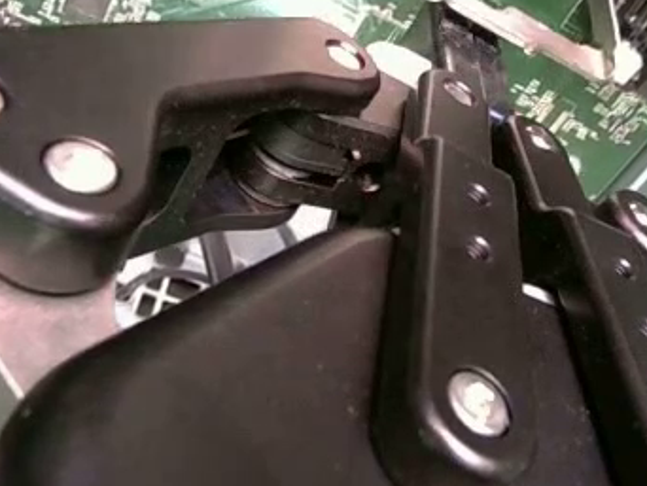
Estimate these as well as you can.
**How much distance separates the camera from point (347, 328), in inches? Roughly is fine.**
3in

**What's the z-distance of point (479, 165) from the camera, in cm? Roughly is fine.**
11cm

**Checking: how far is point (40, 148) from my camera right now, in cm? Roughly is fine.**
7cm

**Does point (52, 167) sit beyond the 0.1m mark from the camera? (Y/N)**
N

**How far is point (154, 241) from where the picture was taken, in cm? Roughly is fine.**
10cm

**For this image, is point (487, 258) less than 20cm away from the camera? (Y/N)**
Y

